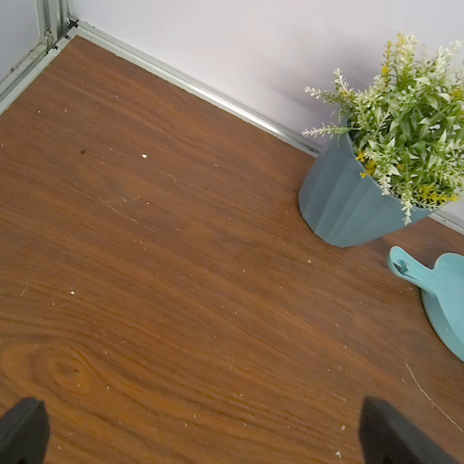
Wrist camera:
Would you say the plant pot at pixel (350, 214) is less than 0.2 m from the gripper's fingertips?

no

